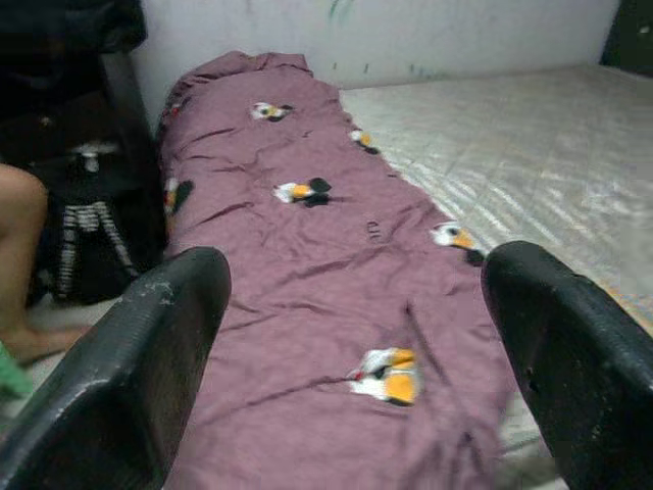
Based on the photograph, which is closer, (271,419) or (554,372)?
(554,372)

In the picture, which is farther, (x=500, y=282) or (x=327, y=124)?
(x=327, y=124)

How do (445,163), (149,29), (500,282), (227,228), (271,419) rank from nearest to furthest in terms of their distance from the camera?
(500,282), (271,419), (227,228), (445,163), (149,29)

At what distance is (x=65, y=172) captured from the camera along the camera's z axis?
1025 millimetres

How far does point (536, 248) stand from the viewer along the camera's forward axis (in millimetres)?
91

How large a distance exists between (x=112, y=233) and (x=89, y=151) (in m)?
0.21

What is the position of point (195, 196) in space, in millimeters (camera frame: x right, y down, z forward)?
(-262, -99, 816)

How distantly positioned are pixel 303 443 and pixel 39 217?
0.74m

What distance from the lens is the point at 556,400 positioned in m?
0.07

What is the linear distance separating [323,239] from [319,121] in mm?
521

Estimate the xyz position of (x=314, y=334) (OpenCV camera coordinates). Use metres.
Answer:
(-0.017, 0.112, 0.529)

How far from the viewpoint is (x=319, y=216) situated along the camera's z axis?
75.3 centimetres

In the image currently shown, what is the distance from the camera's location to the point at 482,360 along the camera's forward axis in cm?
45.4

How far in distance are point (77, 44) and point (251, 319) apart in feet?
2.52

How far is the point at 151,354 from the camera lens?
0.06 metres

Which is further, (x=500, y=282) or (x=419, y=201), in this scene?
(x=419, y=201)

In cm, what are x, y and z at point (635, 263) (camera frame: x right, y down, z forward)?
(50.1, 2.7, 67.0)

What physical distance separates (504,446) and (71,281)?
109.6 centimetres

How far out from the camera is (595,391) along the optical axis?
0.06 metres

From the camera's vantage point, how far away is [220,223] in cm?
73.3

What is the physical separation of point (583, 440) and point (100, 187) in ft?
3.79

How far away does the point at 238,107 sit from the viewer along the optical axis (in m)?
1.15

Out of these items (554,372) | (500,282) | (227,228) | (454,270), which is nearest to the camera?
(554,372)
